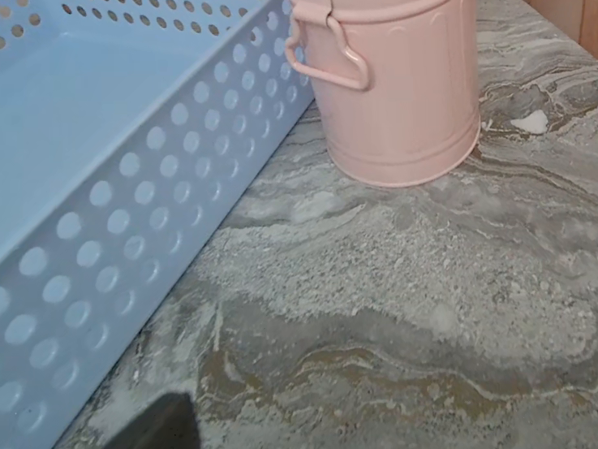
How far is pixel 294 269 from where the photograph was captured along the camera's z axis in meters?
0.27

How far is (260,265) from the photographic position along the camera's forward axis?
281 millimetres

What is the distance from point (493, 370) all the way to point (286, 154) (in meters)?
0.16

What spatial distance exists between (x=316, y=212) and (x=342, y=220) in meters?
0.01

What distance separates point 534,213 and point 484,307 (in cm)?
5.6

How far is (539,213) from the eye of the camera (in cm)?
25.4

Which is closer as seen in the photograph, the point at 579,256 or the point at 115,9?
the point at 579,256

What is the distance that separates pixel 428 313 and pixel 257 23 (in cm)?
15.1

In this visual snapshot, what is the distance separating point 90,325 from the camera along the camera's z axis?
24.6 cm

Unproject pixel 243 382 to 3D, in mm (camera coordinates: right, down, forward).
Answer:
(-18, 57, 248)

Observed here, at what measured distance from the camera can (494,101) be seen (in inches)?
12.40

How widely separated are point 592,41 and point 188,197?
29.3 cm

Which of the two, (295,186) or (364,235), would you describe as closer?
(364,235)

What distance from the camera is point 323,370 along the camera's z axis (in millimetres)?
240

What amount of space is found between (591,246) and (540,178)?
0.156ft

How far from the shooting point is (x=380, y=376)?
232mm

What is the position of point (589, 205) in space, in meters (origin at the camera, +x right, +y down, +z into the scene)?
(0.143, -0.006, 0.249)

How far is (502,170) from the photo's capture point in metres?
0.28

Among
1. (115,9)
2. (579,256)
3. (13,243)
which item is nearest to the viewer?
(13,243)

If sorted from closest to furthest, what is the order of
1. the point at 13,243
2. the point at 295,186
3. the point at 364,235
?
the point at 13,243, the point at 364,235, the point at 295,186

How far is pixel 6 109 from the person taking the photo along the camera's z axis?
42.4cm

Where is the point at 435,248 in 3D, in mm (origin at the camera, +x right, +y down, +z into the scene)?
(65, 11, 260)
